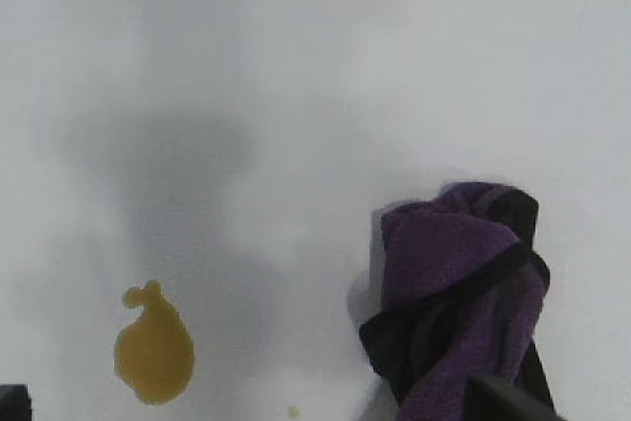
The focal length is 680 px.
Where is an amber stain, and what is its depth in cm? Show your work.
Position in the image: (154, 349)
Opposite edges: (154, 280), (154, 403)
Apparent size = 403 - 280 = 123 px
Actual size ~ 5.8 cm
Depth = focal length * actual size / apparent size = 680 * 5.8 / 123 = 32.1 cm
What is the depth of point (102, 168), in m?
0.346
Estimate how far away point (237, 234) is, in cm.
31.6
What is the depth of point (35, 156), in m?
0.362
